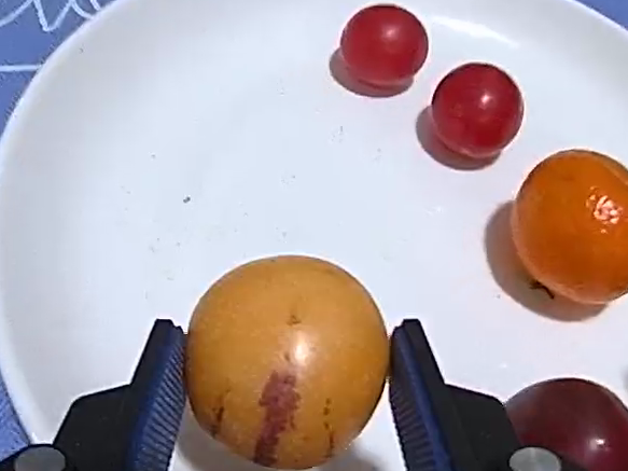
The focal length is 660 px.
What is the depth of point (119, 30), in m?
0.202
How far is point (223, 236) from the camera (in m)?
0.188
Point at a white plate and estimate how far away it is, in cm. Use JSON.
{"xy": [184, 140], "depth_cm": 20.6}
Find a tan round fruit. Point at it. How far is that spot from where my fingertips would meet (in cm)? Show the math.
Where the fingertips would meet: at (283, 349), depth ≈ 13.1 cm
Tan round fruit: at (285, 340), depth ≈ 10.8 cm
Forward = object depth − fingertip depth = 10.8 − 13.1 = -2.3 cm
Right of the fingertips ≈ 0.0 cm
Down from the fingertips ≈ -0.8 cm
Total distance = √(forward² + right² + down²) = √((-2.3)² + 0.0² + (-0.8)²) = 2.4 cm
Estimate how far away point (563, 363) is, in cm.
17.4
